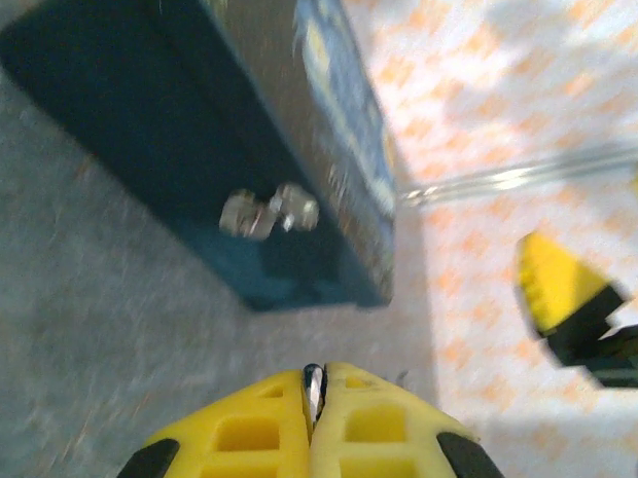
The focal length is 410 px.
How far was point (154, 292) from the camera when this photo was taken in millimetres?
162

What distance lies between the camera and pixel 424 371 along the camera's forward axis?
0.615m

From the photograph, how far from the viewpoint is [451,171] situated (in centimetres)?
83.5

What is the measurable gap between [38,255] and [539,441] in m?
0.767

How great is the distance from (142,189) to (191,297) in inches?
2.10

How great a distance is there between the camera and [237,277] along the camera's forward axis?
199 mm

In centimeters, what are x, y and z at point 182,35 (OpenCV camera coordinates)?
(-3.5, -5.2, 10.2)

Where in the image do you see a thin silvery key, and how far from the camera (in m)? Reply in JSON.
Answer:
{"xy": [315, 387], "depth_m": 0.079}

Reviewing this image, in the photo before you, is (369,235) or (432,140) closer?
(369,235)

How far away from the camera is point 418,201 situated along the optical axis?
0.840 m

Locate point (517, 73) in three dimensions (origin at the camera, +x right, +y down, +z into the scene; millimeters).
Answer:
(297, -248, 605)

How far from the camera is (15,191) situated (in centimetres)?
11.9

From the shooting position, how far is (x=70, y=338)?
12.7cm

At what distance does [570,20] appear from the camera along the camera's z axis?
525 mm

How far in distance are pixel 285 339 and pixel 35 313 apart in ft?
0.500

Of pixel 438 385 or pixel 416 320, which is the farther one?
pixel 438 385

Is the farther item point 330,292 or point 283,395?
point 330,292

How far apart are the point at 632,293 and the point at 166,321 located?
78.6cm

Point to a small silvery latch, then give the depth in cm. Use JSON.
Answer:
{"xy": [268, 212], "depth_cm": 15.1}
